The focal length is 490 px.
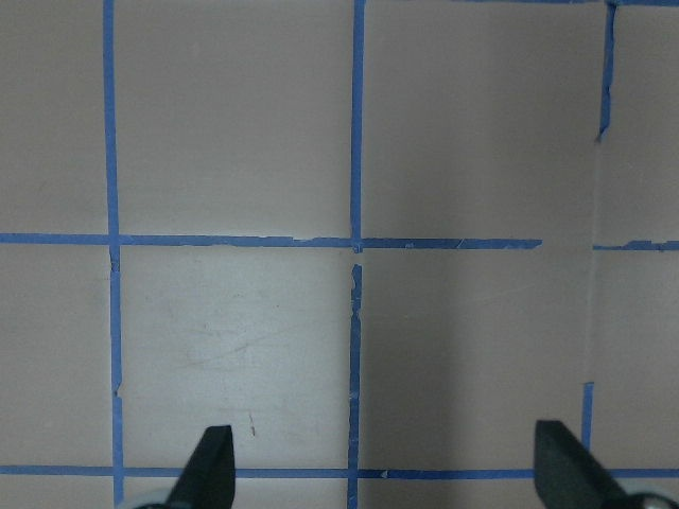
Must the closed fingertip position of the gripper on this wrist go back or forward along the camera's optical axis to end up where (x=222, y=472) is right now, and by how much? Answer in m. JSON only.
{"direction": "back", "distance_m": 0.028}

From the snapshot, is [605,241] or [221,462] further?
[605,241]

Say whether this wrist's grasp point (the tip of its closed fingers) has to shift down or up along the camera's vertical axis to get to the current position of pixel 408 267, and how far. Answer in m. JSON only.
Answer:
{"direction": "up", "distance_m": 0.046}

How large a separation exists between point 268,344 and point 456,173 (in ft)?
0.83

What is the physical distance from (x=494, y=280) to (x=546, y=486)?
37.4cm

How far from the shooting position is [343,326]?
1.630 feet

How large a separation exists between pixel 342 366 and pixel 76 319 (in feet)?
0.89

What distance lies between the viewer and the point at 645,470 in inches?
20.17

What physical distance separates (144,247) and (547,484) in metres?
0.44

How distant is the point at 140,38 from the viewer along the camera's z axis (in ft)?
1.55

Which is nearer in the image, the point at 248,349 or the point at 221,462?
the point at 221,462

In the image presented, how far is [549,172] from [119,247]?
0.43 m

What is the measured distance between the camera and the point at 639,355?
503 millimetres

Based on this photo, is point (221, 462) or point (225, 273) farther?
point (225, 273)

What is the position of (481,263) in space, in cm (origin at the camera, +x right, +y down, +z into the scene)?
(13.9, 0.7, 49.4)

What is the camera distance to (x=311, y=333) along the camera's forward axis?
0.50m

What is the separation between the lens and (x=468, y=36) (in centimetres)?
47.8

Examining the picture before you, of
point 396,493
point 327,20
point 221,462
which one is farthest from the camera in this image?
point 396,493

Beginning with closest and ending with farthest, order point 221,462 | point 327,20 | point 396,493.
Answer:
point 221,462
point 327,20
point 396,493

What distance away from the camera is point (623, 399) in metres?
0.51

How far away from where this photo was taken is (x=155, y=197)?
485mm

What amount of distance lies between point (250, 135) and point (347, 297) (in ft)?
0.61

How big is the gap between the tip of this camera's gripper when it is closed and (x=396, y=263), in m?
0.34

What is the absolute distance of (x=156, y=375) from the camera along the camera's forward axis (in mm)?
498

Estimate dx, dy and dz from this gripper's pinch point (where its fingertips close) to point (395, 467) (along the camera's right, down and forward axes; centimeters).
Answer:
(4.2, 16.0, 34.8)

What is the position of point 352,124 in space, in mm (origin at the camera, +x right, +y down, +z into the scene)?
(10, -130, 483)

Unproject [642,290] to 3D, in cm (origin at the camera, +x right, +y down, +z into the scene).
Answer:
(30.5, 3.4, 49.9)
